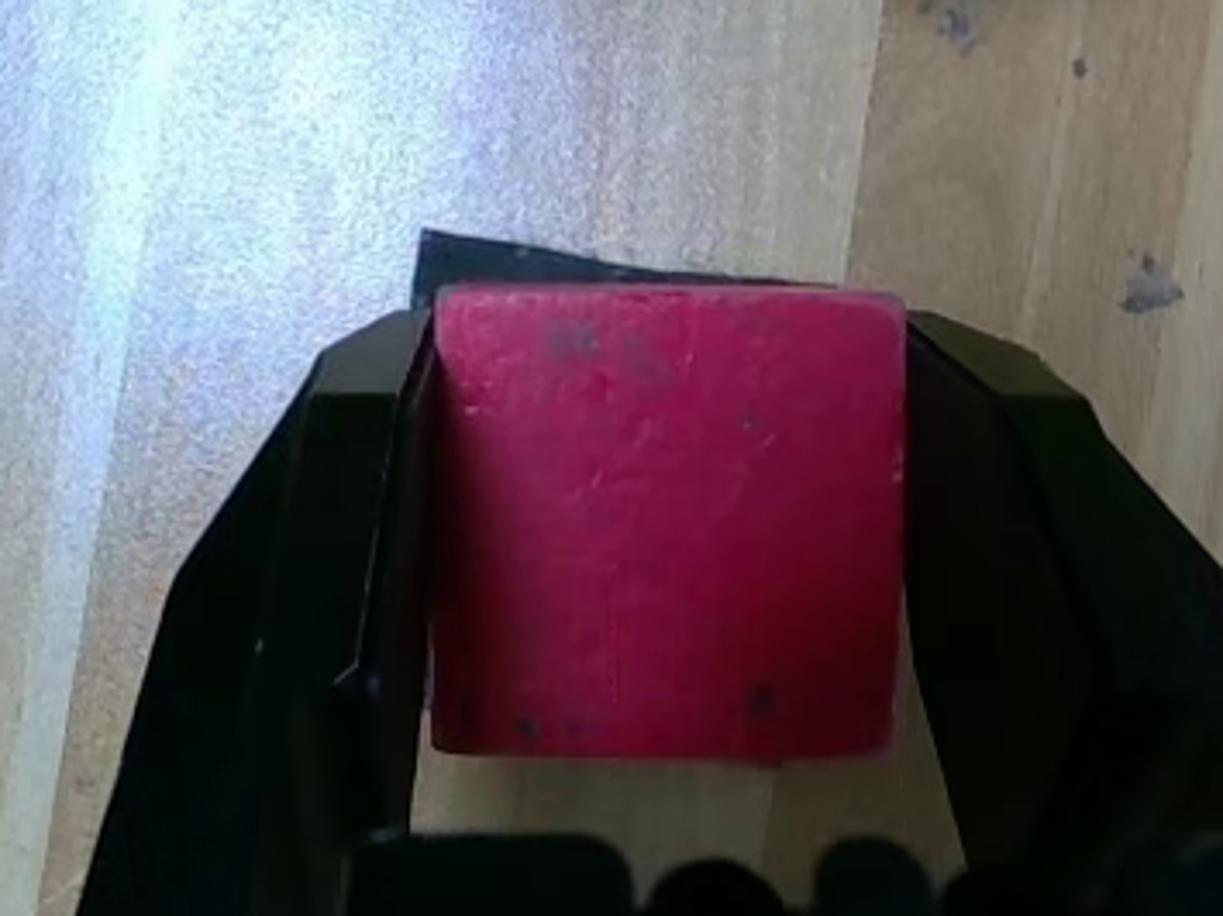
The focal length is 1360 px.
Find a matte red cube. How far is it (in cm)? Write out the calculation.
Position in the image: (666, 532)
Edges: (668, 284), (668, 759)
Size in the image = 759 - 284 = 475 px
Real size ≈ 4.1 cm
Depth = focal length × real size / size in the image = 1360 × 4.1 / 475 = 11.7 cm
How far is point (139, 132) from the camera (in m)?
0.156
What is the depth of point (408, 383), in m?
0.107
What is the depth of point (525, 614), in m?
0.117
